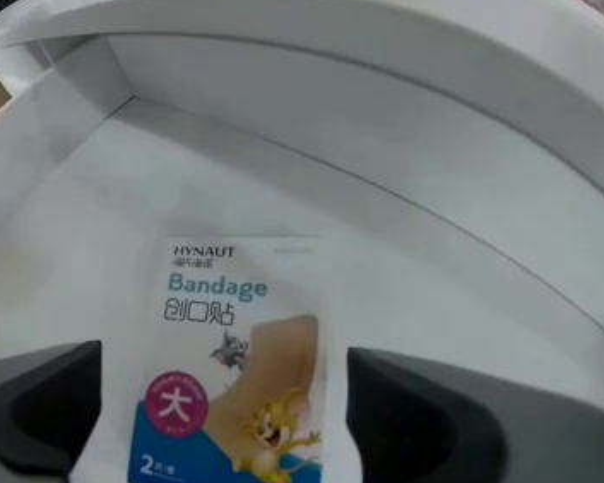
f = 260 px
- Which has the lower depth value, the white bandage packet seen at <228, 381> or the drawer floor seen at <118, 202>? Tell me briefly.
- The white bandage packet, by the look of it.
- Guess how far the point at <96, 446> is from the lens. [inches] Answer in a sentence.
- The camera is 3.9 inches from the point at <96, 446>.
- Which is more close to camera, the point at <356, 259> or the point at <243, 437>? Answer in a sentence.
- That would be the point at <243, 437>.
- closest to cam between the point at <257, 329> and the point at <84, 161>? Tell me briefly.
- The point at <257, 329>, I think.
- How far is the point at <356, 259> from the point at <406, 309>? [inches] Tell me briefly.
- Approximately 1.7 inches.
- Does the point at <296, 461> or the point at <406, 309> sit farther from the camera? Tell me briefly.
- Probably the point at <406, 309>.
